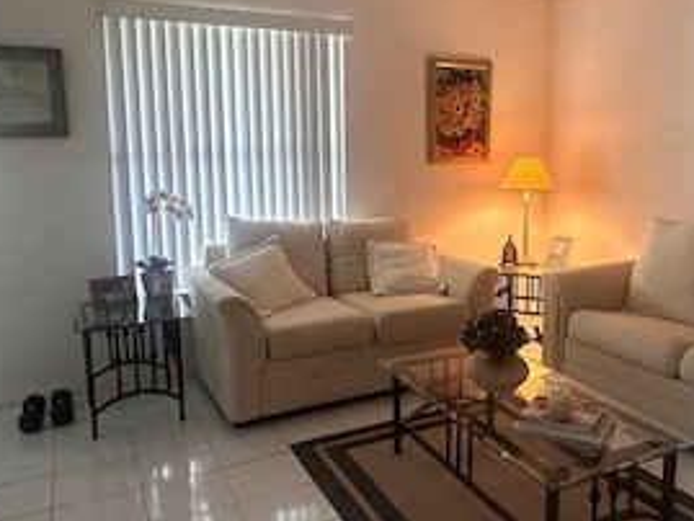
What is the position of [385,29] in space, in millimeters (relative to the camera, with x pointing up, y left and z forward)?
(1454, -277, 4043)

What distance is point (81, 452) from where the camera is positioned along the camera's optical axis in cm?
311

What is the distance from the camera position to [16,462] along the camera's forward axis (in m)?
3.05

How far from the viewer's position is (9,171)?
356 cm

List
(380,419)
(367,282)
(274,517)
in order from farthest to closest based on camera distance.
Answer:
(367,282)
(380,419)
(274,517)

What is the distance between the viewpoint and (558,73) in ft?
14.5

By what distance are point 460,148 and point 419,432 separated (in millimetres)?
2156

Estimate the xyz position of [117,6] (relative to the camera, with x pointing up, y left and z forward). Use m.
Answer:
(1.31, 1.13, 3.54)

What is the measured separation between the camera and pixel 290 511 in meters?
2.49

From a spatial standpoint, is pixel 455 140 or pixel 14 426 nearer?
pixel 14 426

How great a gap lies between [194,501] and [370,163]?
89.9 inches

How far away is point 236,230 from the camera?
3.77 meters

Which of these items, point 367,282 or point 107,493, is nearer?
point 107,493

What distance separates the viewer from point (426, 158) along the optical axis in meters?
4.30

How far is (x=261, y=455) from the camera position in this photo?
9.68 ft

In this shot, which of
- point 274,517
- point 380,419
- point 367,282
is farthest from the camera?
point 367,282

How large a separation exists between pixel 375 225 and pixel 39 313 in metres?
1.81

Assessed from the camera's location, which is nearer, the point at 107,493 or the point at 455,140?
the point at 107,493

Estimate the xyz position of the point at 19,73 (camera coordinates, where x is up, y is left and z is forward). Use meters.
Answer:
(0.92, 1.54, 3.47)

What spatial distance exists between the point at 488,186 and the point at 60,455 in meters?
2.95

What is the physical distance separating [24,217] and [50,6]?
1.06 m

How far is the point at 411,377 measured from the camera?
104 inches

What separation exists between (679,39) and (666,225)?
1.11 meters
